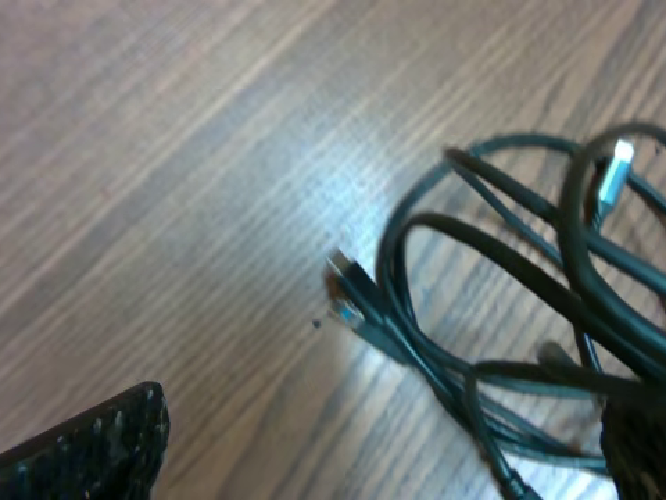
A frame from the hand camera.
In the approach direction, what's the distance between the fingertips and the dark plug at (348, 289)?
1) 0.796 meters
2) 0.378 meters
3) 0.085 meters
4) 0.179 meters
3) 0.085 meters
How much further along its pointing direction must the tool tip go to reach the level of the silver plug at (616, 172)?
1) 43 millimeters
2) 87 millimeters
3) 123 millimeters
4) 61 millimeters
3) 123 millimeters
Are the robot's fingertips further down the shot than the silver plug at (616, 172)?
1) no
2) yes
2) yes
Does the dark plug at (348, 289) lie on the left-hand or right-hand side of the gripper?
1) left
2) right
1) left
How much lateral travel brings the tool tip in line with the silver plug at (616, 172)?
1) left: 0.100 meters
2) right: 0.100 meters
2) right: 0.100 meters
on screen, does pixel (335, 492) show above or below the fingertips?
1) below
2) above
1) below
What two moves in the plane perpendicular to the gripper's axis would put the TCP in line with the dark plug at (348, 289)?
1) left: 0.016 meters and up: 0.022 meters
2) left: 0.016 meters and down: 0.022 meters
2) left: 0.016 meters and down: 0.022 meters
